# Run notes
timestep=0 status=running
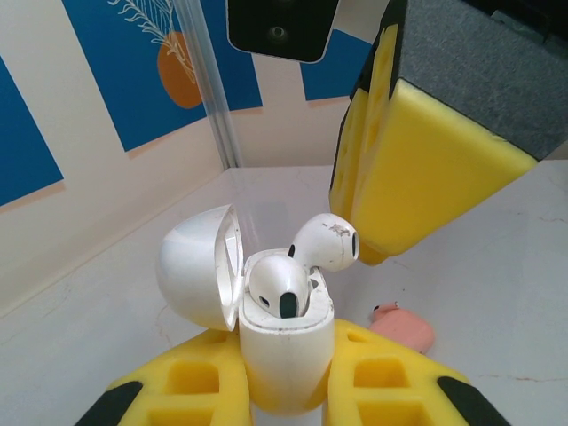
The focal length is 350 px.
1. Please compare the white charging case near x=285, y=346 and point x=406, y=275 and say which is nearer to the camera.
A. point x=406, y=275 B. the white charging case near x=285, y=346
B.
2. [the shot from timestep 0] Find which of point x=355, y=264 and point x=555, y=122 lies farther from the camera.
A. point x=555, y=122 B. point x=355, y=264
B.
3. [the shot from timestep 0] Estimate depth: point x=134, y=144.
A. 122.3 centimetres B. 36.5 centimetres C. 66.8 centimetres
C.
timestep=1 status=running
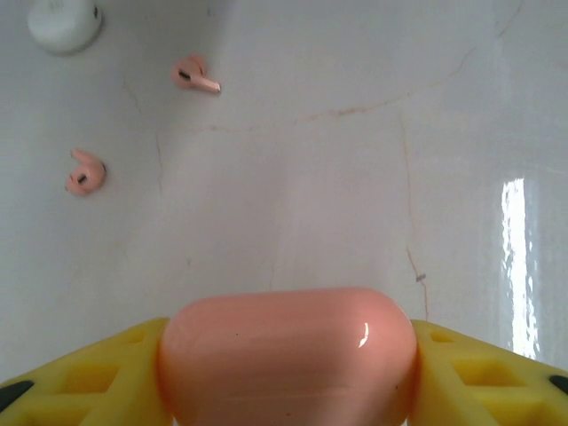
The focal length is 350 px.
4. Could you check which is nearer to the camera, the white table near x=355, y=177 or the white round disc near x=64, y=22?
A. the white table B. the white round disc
A.
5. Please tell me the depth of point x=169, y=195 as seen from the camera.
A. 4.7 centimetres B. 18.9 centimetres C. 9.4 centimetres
B.
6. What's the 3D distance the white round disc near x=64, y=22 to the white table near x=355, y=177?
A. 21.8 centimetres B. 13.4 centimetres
A.
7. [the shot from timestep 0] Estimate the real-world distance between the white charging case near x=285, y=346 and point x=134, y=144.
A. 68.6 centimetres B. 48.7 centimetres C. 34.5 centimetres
A.
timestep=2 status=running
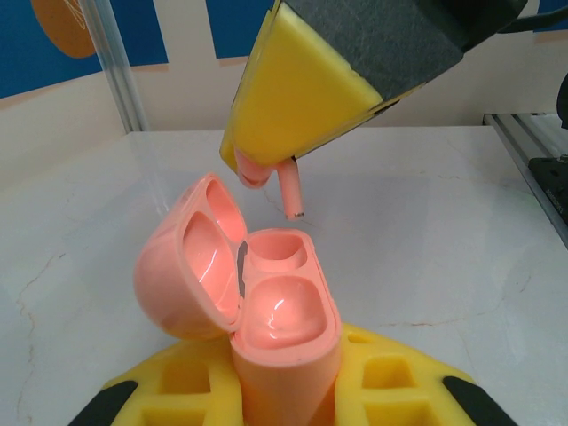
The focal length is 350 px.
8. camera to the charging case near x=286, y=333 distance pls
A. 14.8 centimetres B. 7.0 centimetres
B.
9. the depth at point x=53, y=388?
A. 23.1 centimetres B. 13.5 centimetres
A.
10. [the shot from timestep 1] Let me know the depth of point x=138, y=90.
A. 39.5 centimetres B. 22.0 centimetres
B.
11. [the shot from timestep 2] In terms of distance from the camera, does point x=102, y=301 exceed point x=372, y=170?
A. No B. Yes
A.
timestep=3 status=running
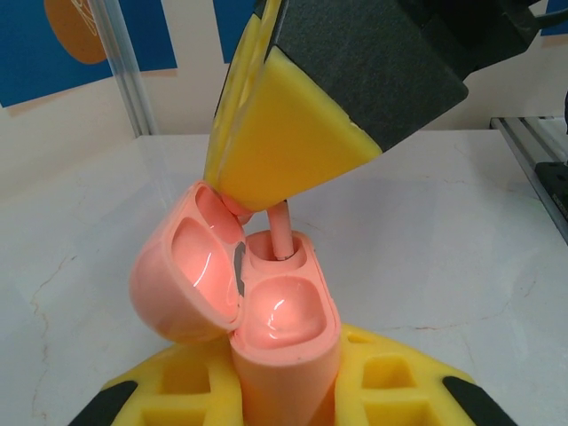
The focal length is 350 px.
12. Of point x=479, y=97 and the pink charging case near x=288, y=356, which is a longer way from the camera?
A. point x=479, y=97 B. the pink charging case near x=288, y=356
A.
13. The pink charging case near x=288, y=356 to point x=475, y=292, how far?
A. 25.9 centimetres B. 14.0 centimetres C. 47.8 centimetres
A.
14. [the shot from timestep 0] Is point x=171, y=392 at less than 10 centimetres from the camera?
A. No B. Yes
B.
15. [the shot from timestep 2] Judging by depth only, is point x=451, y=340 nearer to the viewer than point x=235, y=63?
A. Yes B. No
A.
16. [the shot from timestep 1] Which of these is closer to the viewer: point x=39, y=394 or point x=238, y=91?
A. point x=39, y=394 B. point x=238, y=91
A.
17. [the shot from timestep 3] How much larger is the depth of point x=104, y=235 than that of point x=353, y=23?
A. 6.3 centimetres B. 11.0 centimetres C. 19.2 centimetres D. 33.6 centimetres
D.
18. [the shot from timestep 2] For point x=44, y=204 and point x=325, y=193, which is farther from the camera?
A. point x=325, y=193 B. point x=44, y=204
B.
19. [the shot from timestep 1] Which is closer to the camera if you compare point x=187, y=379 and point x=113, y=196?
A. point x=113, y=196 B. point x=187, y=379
B.
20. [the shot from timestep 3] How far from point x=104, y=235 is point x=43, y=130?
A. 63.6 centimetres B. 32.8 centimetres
B.
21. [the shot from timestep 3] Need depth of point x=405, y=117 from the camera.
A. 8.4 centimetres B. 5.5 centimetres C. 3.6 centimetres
A.
